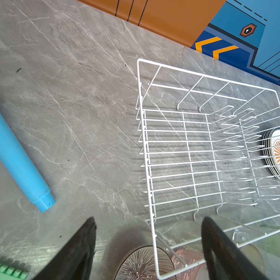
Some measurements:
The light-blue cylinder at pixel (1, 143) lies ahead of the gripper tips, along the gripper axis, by 15.6 centimetres.
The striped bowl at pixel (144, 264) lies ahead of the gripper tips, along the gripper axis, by 11.1 centimetres.
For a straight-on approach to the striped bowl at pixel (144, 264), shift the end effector 0.8 centimetres left and 26.2 centimetres down.
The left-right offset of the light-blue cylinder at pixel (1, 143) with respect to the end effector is 22.7 centimetres left.
